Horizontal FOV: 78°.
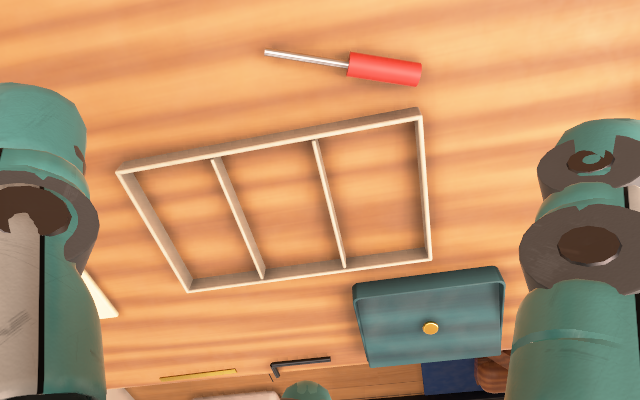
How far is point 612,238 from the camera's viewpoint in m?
0.069

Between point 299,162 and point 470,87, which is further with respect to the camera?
point 299,162

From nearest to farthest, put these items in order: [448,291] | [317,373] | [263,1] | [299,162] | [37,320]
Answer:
[37,320]
[263,1]
[299,162]
[448,291]
[317,373]

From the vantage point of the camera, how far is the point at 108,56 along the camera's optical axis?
0.344 m

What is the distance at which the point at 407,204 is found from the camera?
16.82 inches

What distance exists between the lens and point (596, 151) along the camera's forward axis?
8.7cm

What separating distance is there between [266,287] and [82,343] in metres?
0.458

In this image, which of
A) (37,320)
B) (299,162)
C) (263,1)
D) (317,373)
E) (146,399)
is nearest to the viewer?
(37,320)

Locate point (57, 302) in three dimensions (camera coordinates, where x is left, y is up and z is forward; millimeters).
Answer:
(40, -16, 61)

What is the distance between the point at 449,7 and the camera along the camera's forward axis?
1.033ft

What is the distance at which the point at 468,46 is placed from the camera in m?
0.332

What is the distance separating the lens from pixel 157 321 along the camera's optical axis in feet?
1.818

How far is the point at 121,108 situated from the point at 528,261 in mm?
386

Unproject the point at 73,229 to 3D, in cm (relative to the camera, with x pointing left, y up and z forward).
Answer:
(4.5, -0.5, 7.2)

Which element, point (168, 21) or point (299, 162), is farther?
point (299, 162)

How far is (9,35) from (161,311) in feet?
1.181

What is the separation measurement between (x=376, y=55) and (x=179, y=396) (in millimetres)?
2439

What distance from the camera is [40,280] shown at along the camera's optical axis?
0.061m

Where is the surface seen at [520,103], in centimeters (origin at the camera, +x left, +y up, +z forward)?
(-18.2, 8.8, 35.9)

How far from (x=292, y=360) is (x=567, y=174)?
22.63 inches

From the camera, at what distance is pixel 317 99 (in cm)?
36.2
